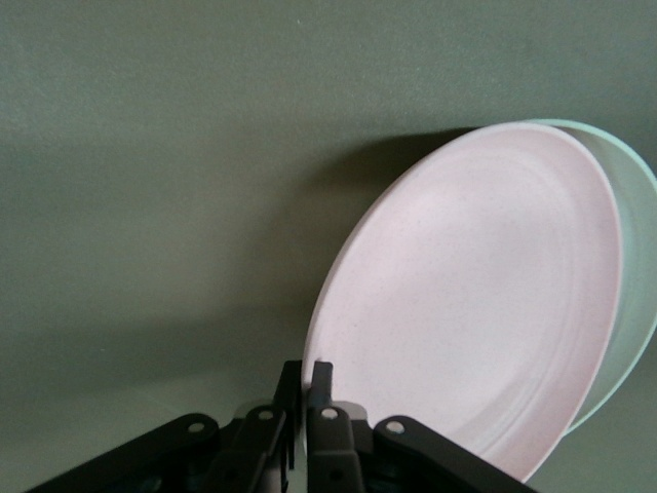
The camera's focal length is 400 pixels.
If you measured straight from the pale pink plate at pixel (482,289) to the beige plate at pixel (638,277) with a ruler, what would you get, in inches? 4.8in.
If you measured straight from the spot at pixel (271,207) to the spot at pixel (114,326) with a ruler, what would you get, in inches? 3.6in.
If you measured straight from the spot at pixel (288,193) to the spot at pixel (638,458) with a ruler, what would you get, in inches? 13.6in.
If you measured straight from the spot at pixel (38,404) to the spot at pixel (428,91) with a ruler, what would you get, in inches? 9.4in.
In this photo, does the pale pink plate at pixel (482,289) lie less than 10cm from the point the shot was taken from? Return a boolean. False
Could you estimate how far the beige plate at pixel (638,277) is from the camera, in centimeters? 25.6cm.
